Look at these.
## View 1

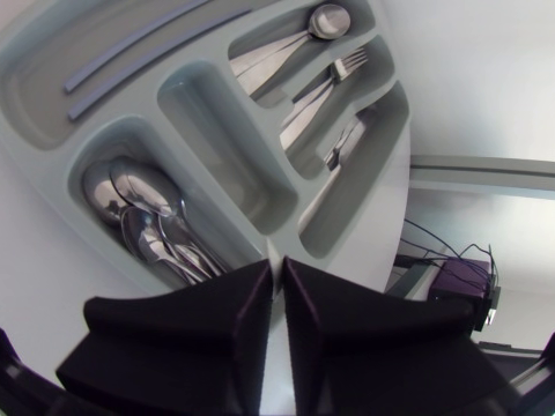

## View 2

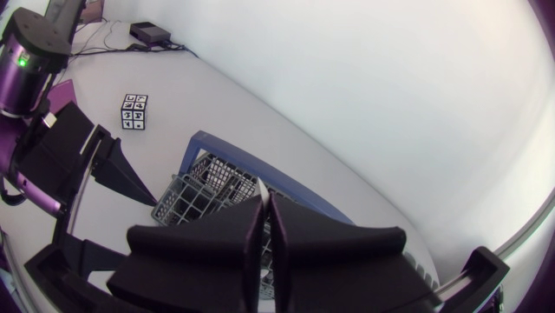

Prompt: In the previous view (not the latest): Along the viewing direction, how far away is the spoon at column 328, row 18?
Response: 22.9 centimeters.

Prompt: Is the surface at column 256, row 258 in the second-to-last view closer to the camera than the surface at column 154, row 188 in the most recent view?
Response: Yes.

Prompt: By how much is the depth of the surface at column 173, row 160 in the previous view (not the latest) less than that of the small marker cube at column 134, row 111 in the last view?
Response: 22.0 centimeters.

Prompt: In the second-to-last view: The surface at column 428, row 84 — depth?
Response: 51.1 centimeters.

